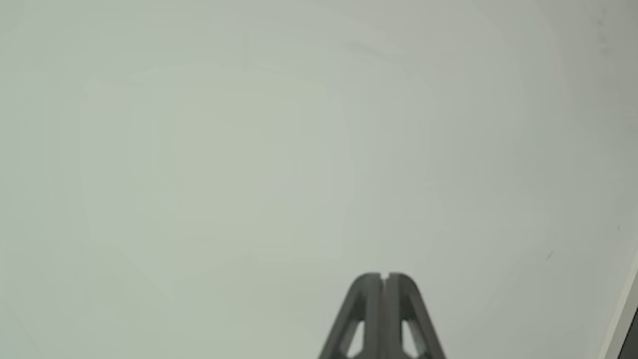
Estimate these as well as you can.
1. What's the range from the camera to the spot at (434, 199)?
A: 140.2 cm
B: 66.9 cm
B
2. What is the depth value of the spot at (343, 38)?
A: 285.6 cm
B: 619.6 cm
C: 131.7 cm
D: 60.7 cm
D
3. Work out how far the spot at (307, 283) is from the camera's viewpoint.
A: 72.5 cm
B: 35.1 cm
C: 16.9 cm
A
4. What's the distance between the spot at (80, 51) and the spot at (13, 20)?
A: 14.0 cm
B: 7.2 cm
B
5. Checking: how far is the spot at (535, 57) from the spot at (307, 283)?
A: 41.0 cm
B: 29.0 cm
A
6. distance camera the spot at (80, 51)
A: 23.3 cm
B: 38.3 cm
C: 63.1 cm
C
